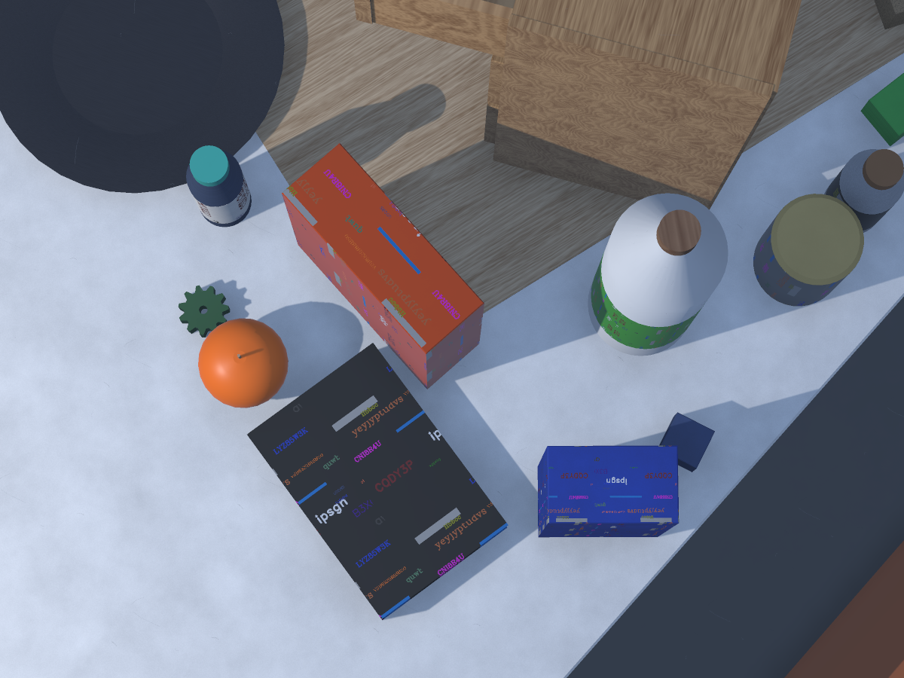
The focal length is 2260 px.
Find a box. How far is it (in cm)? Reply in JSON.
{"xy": [384, 266], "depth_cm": 168.3}
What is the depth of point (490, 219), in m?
1.90
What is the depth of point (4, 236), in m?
1.90
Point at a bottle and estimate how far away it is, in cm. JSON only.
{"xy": [656, 273], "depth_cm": 162.3}
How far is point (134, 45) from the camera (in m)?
1.92
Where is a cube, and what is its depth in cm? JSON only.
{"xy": [687, 440], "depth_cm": 183.9}
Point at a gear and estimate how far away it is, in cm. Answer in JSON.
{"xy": [200, 304], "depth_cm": 187.2}
